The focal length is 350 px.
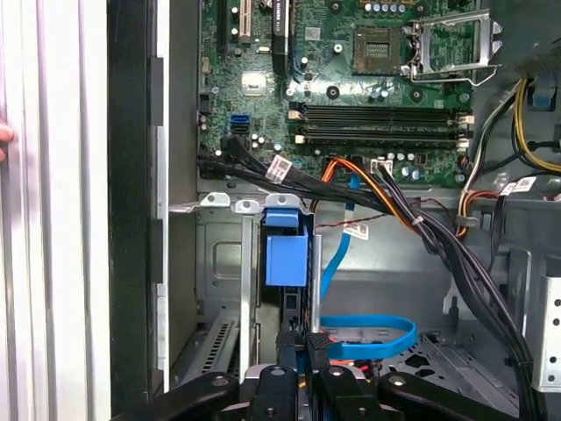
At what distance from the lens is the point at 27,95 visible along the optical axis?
1.100ft

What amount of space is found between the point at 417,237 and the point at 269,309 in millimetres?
209

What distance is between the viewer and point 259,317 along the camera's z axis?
0.615ft

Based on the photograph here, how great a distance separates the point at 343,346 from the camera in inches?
6.42

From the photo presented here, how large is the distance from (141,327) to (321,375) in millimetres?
97

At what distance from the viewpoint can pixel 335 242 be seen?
1.112 feet

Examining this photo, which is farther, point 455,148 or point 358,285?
point 358,285

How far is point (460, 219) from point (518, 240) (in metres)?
0.057

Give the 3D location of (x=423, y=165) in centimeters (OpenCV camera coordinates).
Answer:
(13.1, -4.6, 31.4)

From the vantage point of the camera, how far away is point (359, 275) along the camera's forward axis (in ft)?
1.121

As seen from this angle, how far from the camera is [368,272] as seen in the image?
1.120 ft

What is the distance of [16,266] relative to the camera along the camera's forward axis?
346 mm

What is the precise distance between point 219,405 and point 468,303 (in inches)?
7.36

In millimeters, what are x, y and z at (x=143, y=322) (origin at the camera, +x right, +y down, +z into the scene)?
(-65, 51, 166)

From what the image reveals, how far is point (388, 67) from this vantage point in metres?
0.309

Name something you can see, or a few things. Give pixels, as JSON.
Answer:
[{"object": "looping blue flat cable", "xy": [370, 351]}]

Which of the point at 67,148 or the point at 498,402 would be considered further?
the point at 67,148

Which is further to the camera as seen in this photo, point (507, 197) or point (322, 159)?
point (322, 159)
